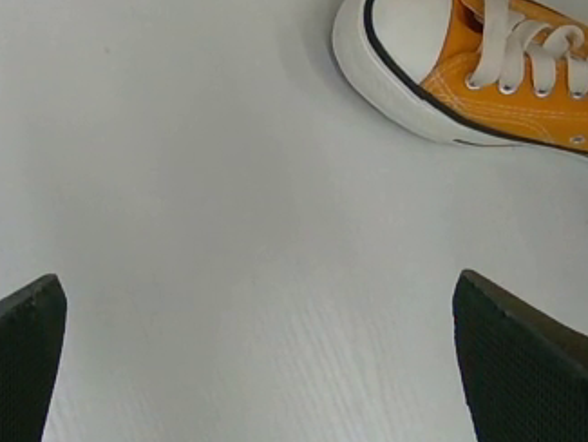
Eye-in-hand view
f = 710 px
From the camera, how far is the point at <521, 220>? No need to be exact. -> 39cm
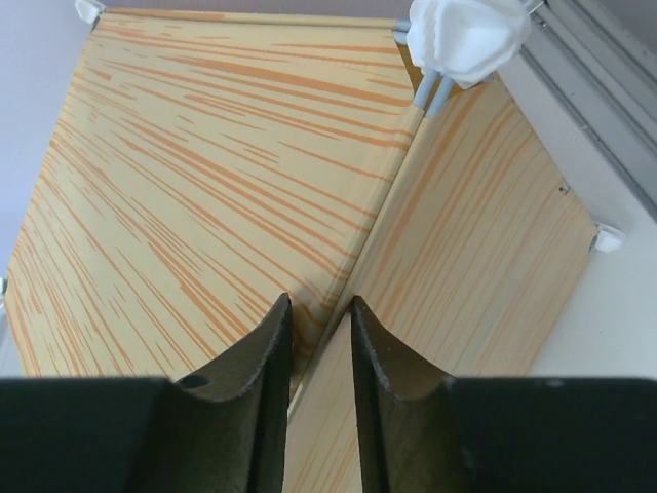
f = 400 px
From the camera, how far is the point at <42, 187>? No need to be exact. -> 37cm
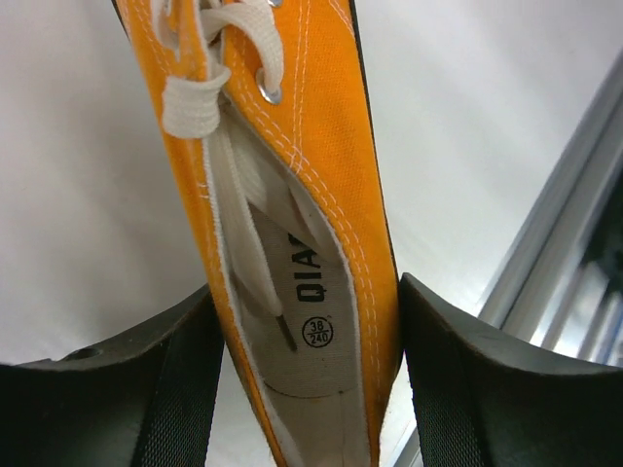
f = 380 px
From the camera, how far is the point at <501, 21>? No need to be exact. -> 24cm
